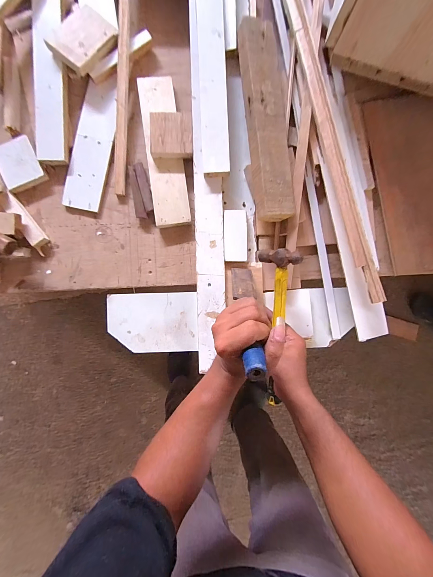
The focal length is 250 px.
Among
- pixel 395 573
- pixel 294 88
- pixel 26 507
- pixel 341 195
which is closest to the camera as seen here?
pixel 395 573

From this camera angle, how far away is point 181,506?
326 mm

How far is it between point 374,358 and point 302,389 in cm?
106.8

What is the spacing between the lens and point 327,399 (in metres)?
1.224

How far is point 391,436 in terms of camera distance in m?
1.226

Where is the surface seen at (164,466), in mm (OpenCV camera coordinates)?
(-67, 230, 323)

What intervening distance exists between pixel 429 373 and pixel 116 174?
156.1cm

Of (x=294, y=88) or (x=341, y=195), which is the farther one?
(x=294, y=88)

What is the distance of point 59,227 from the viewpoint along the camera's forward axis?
0.510m

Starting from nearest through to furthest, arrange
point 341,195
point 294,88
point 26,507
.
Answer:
point 341,195 < point 294,88 < point 26,507

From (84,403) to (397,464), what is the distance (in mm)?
1540

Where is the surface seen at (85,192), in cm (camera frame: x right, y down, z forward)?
(-26.1, -19.1, 49.6)

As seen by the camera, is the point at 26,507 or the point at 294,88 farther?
the point at 26,507

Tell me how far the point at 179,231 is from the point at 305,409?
1.273ft

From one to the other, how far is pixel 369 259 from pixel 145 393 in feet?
3.713

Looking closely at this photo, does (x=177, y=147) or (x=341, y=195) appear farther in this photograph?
(x=177, y=147)

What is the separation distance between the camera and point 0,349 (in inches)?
46.58

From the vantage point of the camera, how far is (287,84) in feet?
1.539

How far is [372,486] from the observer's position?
0.318 m

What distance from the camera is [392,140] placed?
484 mm

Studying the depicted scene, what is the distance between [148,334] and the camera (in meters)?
0.503

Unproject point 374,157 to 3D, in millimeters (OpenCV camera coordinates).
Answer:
(309, -256, 488)

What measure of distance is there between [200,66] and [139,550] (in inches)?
27.75
